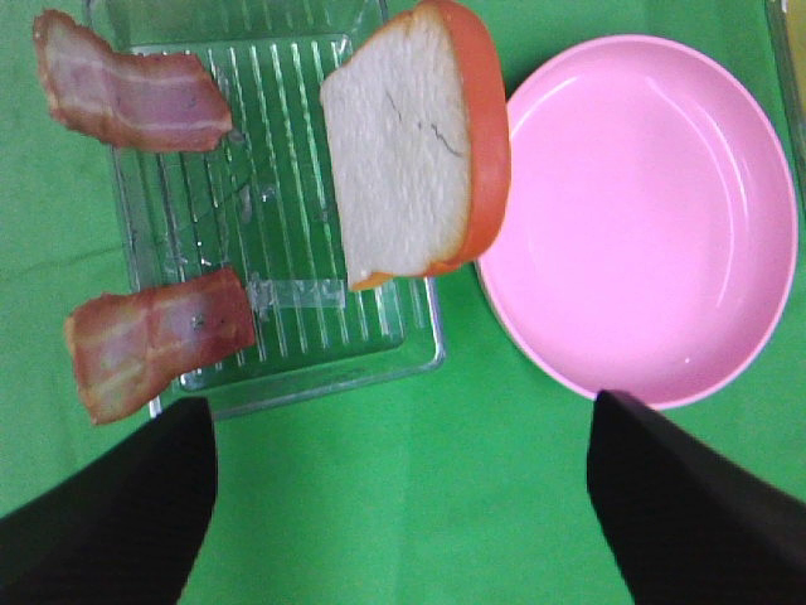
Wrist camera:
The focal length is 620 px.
### Does moving the white bread slice at column 416, row 107 a short way to the left in the image take it farther from the bacon at column 155, row 101?
No.

### If the robot grabbed the bacon at column 155, row 101 when it meant to grab the white bread slice at column 416, row 107, did it err to the right or left?
Left.

### Suppose the image were accidentally flipped left-to-right. On which side of centre would the plate at column 636, row 271 then be, left or right?
Left.

